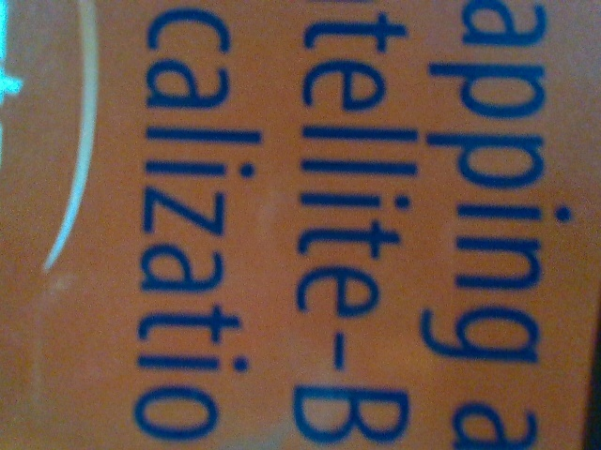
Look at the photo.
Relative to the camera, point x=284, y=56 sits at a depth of 0.06 meters.
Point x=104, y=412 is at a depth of 0.06 meters.
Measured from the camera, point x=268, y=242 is 0.06 meters away.
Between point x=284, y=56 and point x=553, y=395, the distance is 0.05 meters.
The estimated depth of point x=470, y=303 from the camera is 0.06 meters.
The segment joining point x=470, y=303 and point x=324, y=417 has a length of 0.02 meters.
